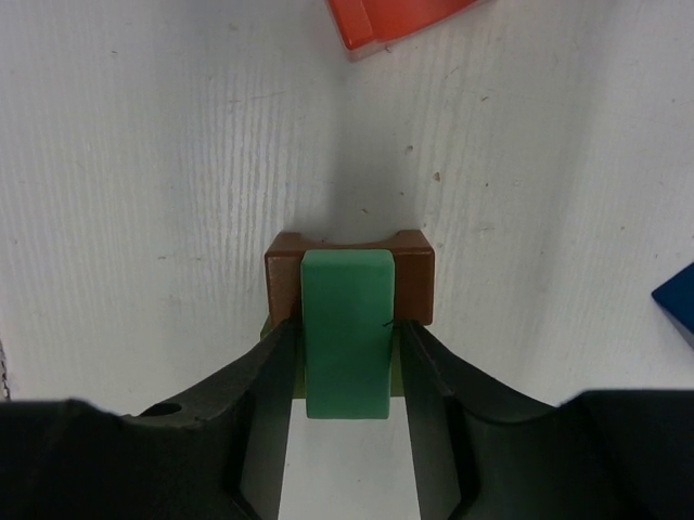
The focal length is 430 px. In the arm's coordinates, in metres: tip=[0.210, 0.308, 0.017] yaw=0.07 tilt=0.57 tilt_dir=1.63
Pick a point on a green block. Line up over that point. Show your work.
Green block: at (348, 286)
Going straight down, the gripper lands at: (351, 318)
Error right in the image ≈ -0.001 m
Error up in the image ≈ 0.015 m
Image right, in the arm's axes = (cos(yaw), sin(yaw)) = (cos(0.07), sin(0.07)) = (0.998, 0.070)
Image up, in the arm's axes = (-sin(yaw), cos(yaw)) = (-0.070, 0.998)
Move = error right × image right + error up × image up = -0.001 × (0.998, 0.070) + 0.015 × (-0.070, 0.998) = (-0.002, 0.015) m
New position = tip + move = (0.210, 0.308) + (-0.002, 0.015) = (0.208, 0.323) m
Distance to move = √((-0.002)² + 0.015²) = 0.015 m
Already lined up (within 0.02 m)? 0.015 < 0.02, so yes
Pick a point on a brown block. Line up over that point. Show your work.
Brown block: at (413, 254)
Going straight down, the gripper lands at: (351, 318)
Error right in the image ≈ 0.022 m
Error up in the image ≈ 0.022 m
Image right, in the arm's axes = (cos(yaw), sin(yaw)) = (cos(0.07), sin(0.07)) = (0.998, 0.070)
Image up, in the arm's axes = (-sin(yaw), cos(yaw)) = (-0.070, 0.998)
Move = error right × image right + error up × image up = 0.022 × (0.998, 0.070) + 0.022 × (-0.070, 0.998) = (0.020, 0.023) m
New position = tip + move = (0.210, 0.308) + (0.020, 0.023) = (0.230, 0.331) m
Distance to move = √(0.020² + 0.023²) = 0.030 m
Already lined up (within 0.02 m)? 0.030 ≥ 0.02, so no
